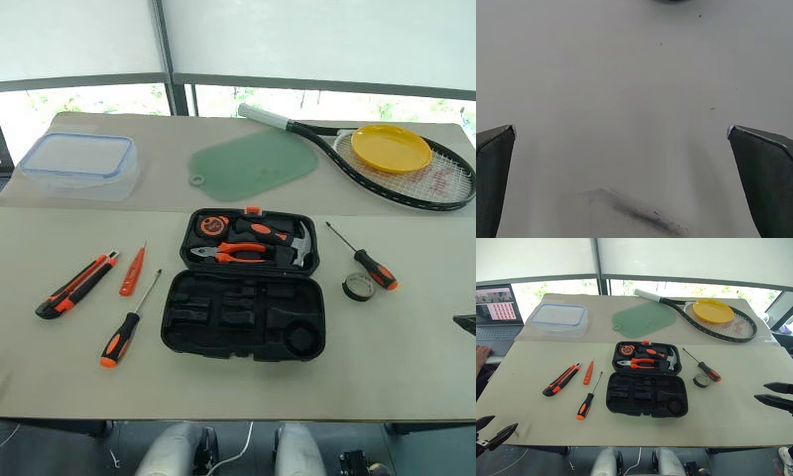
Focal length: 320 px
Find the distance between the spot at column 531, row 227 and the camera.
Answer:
The spot at column 531, row 227 sits about 131 mm away.
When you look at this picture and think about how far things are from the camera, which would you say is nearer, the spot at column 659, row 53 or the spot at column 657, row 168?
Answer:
The spot at column 657, row 168 sits closer.
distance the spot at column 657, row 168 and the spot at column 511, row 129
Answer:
About 72 mm.
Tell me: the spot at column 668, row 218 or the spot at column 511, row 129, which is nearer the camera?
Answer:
That would be the spot at column 511, row 129.
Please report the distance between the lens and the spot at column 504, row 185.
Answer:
I'd estimate 91 mm.
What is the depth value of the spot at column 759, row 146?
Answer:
Somewhere near 91 mm.
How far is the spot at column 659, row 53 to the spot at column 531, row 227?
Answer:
It comes to 107 mm.
